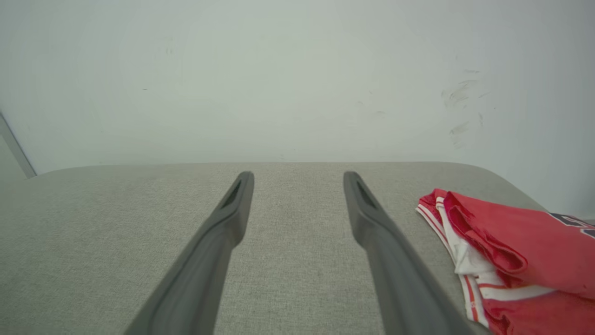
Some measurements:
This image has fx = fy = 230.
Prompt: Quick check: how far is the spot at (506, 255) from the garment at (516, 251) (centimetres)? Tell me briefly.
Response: Around 1.2 cm, point to point.

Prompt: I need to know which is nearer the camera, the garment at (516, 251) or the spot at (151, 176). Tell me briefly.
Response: Closer: the garment at (516, 251)

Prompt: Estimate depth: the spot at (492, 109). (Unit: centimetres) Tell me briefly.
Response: 55.8 cm from the camera.

